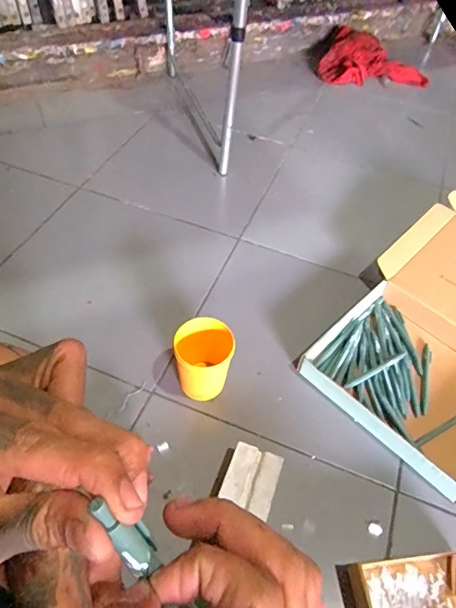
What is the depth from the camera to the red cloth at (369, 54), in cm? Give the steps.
Edges: (315, 73), (427, 78)
Physical span across the line of sight ≈ 35.6 cm
Span in pixels = √((427 - 315)² + (78 - 73)²) = 112 px
Focal length ≈ 440 px
Depth = focal length × physical span / span in pixels = 440 × 35.6 / 112 = 139.9 cm
